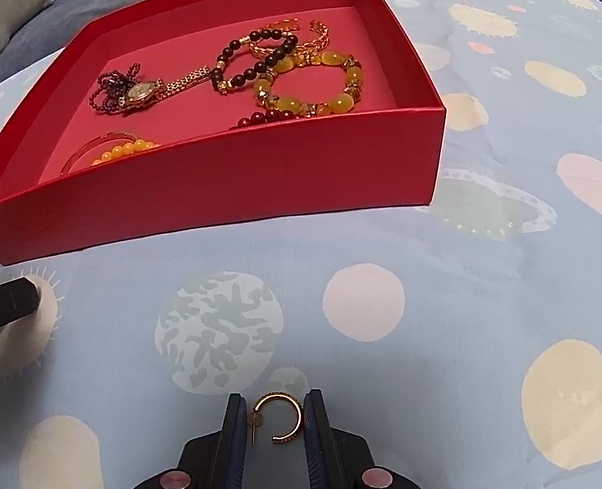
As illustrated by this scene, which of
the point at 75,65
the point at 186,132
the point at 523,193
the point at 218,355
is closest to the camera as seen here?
the point at 218,355

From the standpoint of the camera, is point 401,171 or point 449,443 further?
point 401,171

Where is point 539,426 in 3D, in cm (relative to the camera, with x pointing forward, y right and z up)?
(10.2, 8.3, -5.7)

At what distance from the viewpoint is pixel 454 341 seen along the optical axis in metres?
0.125

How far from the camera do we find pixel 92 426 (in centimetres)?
12.4

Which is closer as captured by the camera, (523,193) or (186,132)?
(523,193)

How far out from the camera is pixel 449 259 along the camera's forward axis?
5.64 inches

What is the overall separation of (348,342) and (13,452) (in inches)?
6.20

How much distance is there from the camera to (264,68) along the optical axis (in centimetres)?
22.5

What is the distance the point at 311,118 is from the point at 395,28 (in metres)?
0.091

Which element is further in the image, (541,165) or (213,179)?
(541,165)

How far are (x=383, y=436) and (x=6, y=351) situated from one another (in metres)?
0.184

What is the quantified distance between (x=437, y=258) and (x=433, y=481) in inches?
3.21

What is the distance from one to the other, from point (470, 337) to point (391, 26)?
155mm

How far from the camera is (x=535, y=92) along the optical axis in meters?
0.202

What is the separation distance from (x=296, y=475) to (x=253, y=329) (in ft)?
0.180

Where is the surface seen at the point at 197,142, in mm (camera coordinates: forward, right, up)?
(129, -35, 37)

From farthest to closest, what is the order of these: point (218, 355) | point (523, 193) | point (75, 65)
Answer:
point (75, 65) > point (523, 193) > point (218, 355)

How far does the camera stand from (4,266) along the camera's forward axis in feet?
0.609

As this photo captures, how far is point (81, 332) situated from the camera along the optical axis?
0.494 feet

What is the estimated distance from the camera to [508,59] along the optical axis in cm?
22.7

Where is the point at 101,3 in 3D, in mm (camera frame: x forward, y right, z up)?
(730, -464, 624)

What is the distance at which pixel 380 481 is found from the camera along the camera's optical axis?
0.229 feet
